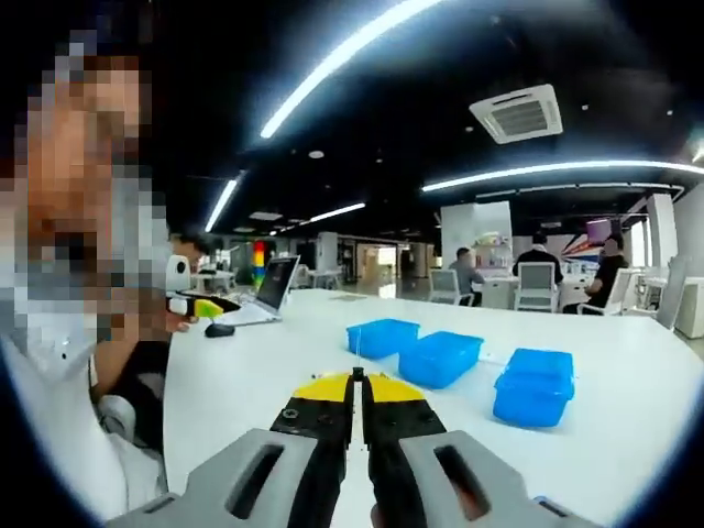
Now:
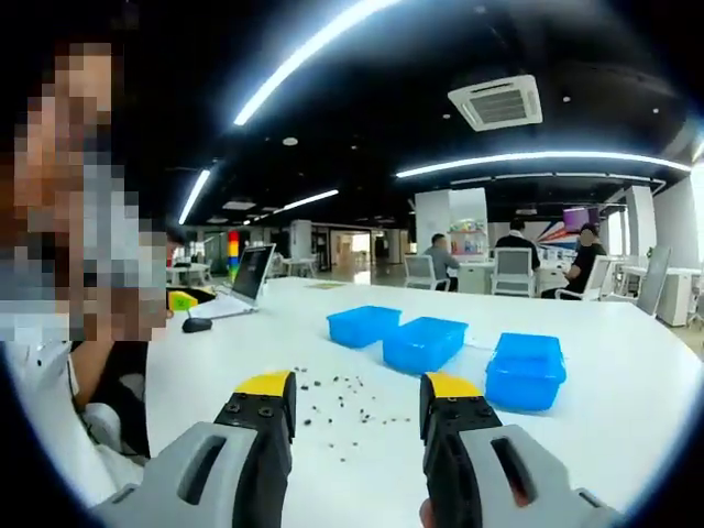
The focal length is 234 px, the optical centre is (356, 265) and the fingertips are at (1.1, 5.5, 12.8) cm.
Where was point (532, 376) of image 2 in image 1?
[542, 393]
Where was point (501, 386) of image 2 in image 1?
[510, 402]
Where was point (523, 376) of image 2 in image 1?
[532, 392]
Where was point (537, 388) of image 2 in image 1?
[545, 405]
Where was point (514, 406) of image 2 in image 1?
[521, 422]
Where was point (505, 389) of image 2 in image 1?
[514, 405]
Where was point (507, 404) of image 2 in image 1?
[516, 420]
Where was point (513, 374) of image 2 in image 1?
[522, 390]
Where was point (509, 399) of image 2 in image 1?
[518, 415]
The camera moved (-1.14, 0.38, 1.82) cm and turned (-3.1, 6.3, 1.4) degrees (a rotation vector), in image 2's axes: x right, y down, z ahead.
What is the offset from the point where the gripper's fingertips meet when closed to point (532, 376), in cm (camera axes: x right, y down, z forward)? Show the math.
In image 1: (542, 393)
Lens distortion: too large to triangulate
Estimated depth: about 21.0 cm
Right of the camera: about 22.6 cm
Down from the camera: about 14.3 cm
Offset = (right, down, depth) - fingertips = (22.6, 14.3, 21.0) - (1.1, 5.5, 12.8) = (21.5, 8.8, 8.2) cm
Between the fingers? no
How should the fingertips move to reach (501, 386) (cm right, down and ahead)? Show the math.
In image 1: (510, 402)
Lens distortion: too large to triangulate
Estimated depth: about 24.0 cm
Right of the camera: about 19.5 cm
Down from the camera: about 16.4 cm
Offset = (right, down, depth) - fingertips = (19.5, 16.4, 24.0) - (1.1, 5.5, 12.8) = (18.4, 10.9, 11.2) cm
Between the fingers? no
